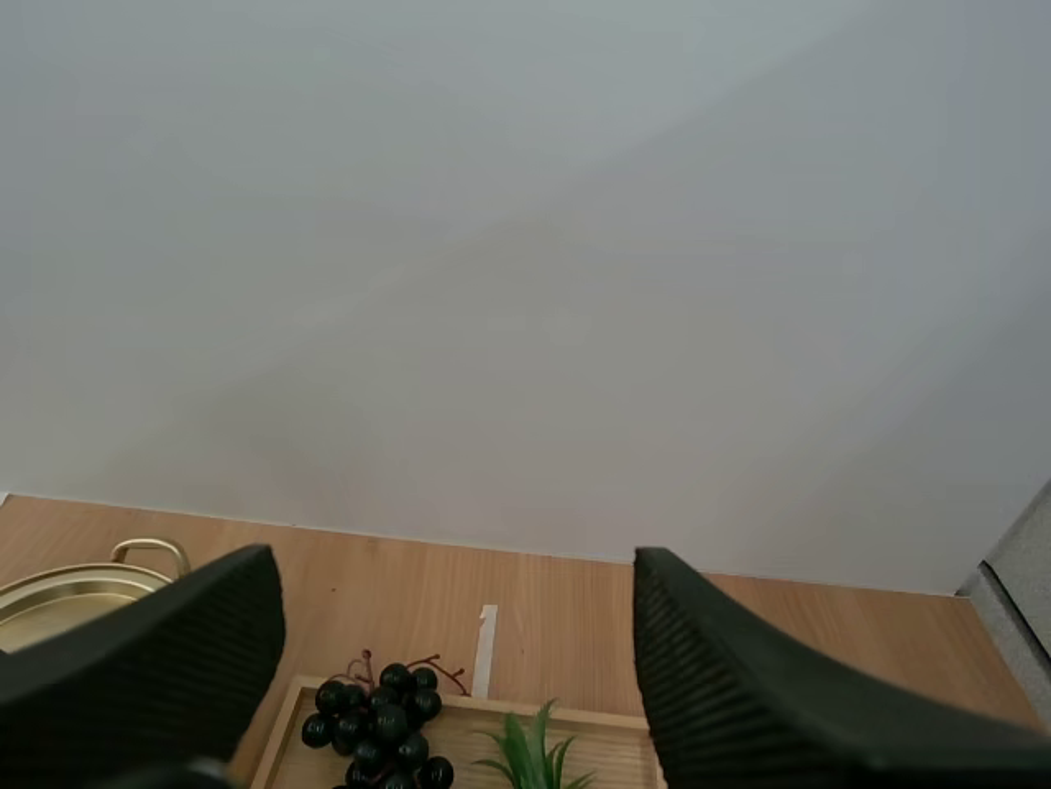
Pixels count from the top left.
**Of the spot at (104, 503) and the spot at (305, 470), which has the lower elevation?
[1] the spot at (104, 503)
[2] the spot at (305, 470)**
[1]

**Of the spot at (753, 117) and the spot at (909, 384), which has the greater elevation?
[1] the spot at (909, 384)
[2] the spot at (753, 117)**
[2]

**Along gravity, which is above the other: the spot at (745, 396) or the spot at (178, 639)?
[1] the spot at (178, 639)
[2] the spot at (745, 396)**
[1]

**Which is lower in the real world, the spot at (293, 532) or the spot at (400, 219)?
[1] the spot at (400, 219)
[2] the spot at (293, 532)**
[2]

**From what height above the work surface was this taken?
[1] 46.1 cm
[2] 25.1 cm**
[1]

